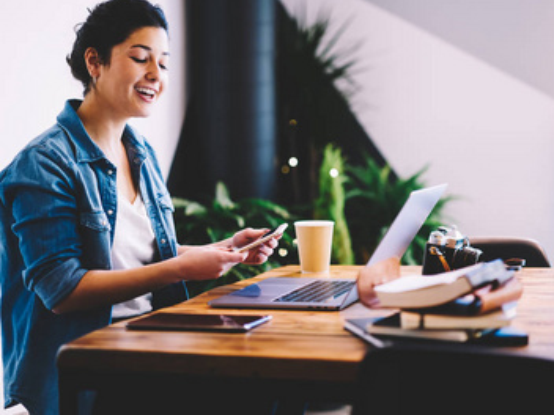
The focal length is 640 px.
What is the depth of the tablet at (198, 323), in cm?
121.1
